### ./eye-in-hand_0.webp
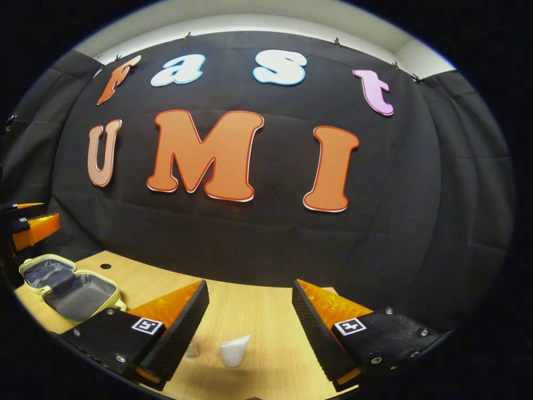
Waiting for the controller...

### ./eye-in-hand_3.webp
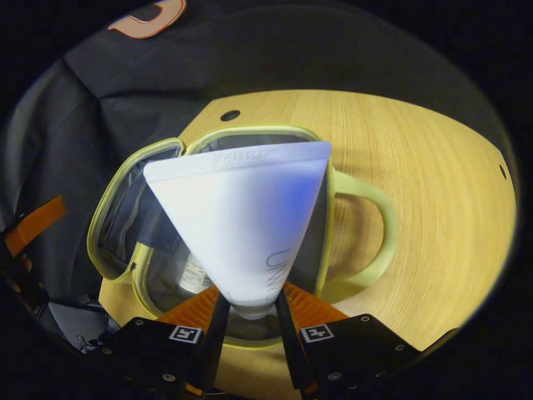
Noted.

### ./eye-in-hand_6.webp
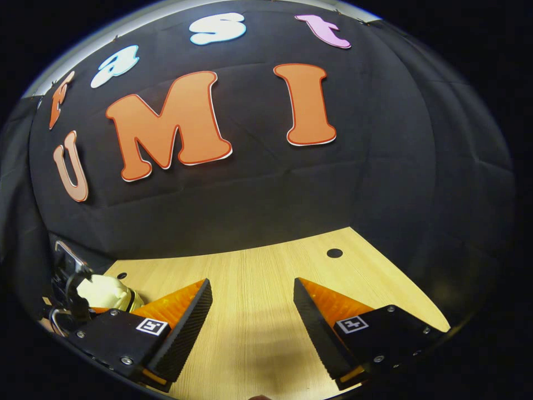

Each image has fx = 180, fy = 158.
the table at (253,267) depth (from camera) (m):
0.56
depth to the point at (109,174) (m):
0.44
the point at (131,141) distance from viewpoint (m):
0.41
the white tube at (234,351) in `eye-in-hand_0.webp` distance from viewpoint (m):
0.21
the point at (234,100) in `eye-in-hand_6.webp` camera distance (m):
0.44
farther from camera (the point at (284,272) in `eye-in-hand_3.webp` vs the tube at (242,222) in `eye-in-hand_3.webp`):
point at (284,272) in `eye-in-hand_3.webp`
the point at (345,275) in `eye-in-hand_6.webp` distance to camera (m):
0.47
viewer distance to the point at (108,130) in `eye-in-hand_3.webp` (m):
0.41
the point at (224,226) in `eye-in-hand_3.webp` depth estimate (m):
0.07
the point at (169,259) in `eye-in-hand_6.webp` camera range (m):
0.62
